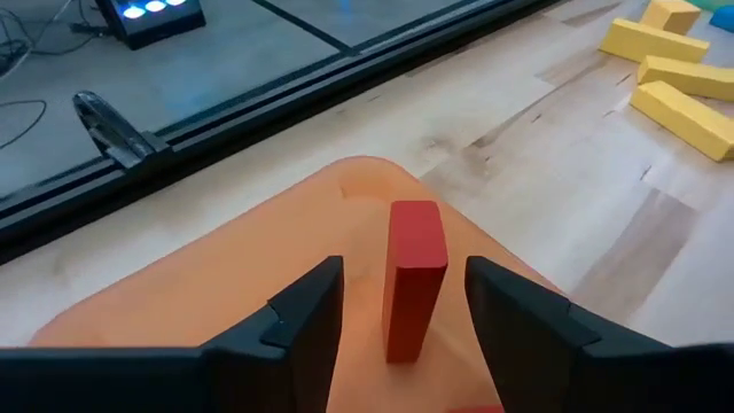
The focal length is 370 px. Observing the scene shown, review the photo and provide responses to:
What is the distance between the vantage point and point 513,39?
359 mm

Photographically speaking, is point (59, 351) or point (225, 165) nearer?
point (59, 351)

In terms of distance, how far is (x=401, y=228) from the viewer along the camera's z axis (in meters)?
0.111

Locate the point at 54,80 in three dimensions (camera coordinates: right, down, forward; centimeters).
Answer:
(-163.5, -66.8, 189.9)

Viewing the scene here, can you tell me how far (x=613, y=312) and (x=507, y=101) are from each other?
0.177 meters

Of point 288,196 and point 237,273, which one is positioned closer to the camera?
point 237,273

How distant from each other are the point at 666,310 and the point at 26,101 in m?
2.494

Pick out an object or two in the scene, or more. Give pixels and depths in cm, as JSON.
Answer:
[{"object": "red block", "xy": [413, 275], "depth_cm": 10.6}]

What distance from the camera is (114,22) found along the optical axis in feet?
6.702

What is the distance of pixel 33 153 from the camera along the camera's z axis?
156.4 centimetres

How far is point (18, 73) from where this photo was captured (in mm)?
1928

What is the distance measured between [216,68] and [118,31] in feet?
2.178

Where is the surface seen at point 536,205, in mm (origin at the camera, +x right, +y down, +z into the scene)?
(99, -2, 220)

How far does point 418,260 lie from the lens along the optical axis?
10.4cm

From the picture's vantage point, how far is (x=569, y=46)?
351mm

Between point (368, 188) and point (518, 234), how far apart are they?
0.090 metres

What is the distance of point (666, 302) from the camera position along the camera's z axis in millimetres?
180

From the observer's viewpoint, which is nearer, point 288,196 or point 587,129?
point 288,196
